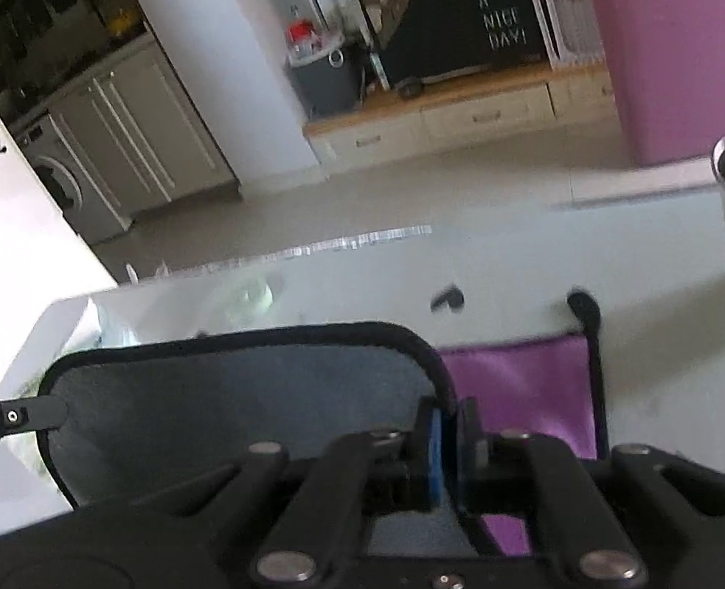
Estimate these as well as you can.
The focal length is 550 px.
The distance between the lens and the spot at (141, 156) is 8.4 feet.
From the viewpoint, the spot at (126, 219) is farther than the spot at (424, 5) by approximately 3.9 feet.
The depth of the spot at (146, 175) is 8.7 feet.
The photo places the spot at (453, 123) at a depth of 6.5 feet.
